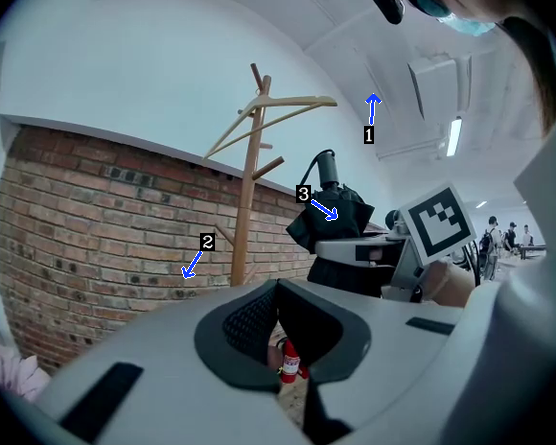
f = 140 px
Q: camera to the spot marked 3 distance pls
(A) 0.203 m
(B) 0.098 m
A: (A)
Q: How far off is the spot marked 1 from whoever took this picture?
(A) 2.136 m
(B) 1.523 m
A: (B)
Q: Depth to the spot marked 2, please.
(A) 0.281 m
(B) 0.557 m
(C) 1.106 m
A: (B)
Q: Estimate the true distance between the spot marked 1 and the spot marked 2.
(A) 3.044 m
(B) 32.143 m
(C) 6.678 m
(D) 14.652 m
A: (A)
